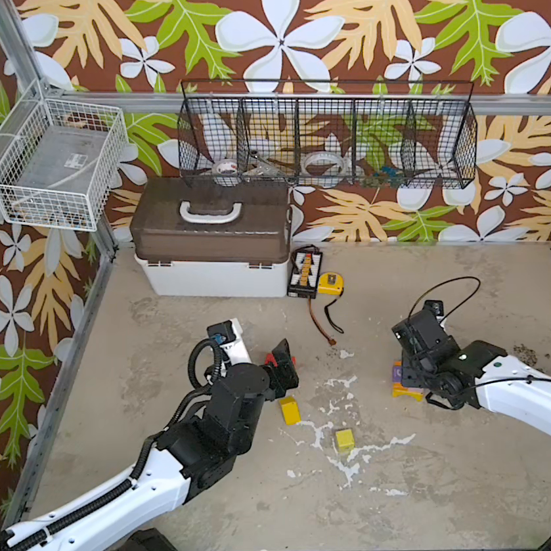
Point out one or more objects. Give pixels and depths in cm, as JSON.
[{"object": "yellow-green small cube", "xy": [345, 443], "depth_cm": 88.7}, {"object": "black charging board yellow connectors", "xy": [307, 261], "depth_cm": 117.1}, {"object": "brown lid white toolbox", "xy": [195, 238], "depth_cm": 98.6}, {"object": "yellow tape measure", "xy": [330, 282], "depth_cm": 112.8}]
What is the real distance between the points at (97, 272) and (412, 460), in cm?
89.2
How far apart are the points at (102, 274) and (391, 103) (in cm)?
82.1
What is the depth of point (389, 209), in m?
1.187
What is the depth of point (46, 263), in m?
0.992
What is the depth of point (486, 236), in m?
1.264
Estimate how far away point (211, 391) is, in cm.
58.9
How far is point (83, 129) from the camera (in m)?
0.958
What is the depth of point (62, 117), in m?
0.960
